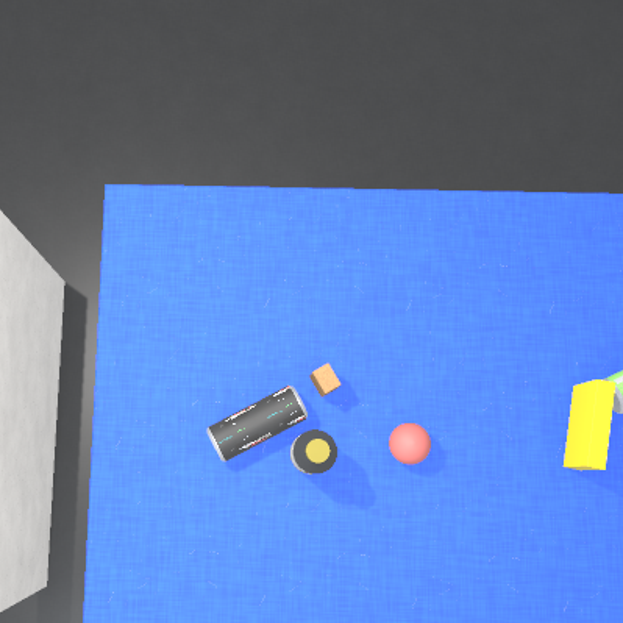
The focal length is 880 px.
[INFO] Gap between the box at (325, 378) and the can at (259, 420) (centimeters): 3.0
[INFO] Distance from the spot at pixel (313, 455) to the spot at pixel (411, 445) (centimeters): 15.4
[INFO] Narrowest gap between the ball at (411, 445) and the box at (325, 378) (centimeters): 9.5
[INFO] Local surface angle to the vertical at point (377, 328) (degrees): 90
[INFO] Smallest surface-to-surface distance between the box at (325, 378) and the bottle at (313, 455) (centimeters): 5.1
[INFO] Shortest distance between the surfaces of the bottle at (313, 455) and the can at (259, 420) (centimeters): 1.5
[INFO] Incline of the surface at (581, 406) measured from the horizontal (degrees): 90
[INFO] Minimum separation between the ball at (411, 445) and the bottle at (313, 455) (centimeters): 7.8
